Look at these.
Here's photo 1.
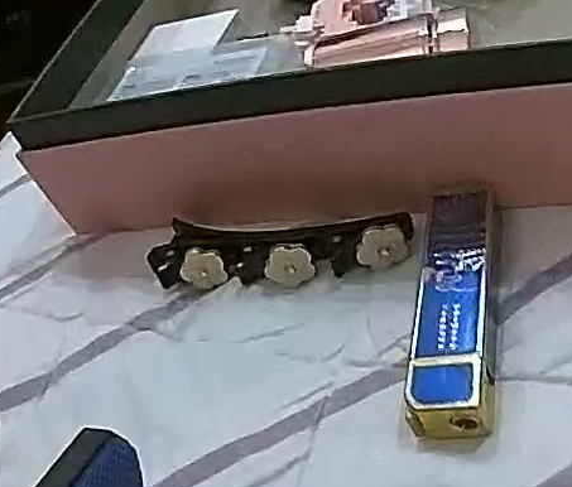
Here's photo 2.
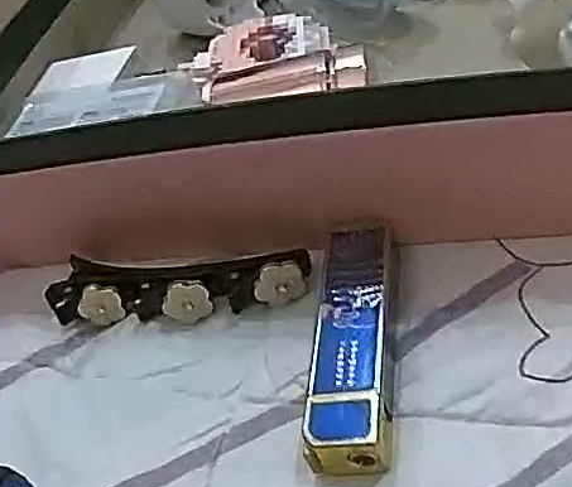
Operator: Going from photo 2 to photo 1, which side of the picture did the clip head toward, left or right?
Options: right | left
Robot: right
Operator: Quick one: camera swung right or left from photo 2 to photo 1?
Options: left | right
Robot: left
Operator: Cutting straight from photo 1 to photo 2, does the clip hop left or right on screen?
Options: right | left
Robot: left
